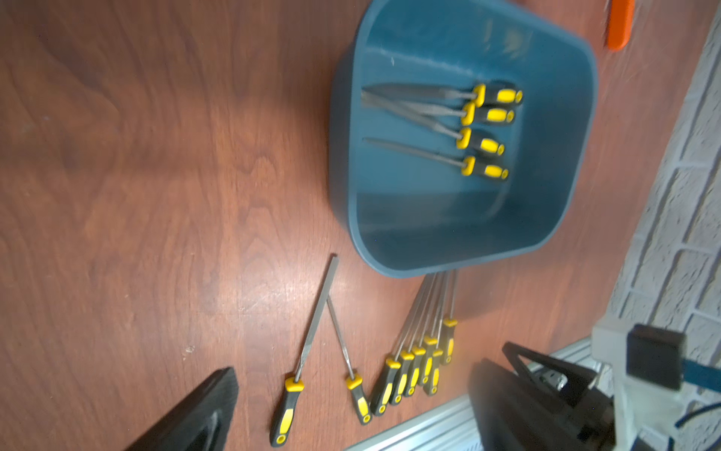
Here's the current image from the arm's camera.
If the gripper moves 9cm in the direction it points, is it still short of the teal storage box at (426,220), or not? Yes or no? yes
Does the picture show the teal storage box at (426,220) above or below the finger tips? above
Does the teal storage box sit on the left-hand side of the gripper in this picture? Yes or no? no
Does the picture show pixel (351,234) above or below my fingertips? above
